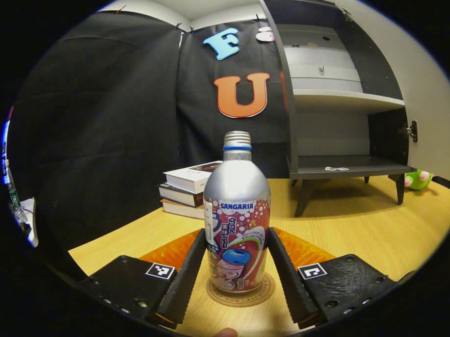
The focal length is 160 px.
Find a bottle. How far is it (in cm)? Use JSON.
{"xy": [236, 214], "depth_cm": 10.7}
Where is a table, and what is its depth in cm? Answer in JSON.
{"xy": [360, 229], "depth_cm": 23.7}
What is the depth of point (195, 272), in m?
0.083
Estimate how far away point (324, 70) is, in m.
0.463
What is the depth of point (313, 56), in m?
0.473
